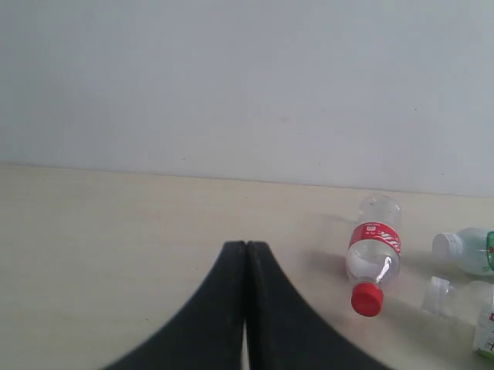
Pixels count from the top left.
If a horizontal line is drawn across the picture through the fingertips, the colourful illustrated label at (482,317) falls below it.
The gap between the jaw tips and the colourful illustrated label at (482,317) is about 43.5 centimeters.
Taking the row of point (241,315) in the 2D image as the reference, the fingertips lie above it.
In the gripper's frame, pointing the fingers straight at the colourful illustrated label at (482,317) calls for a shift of 26.6 centimeters right and 24.0 centimeters down.
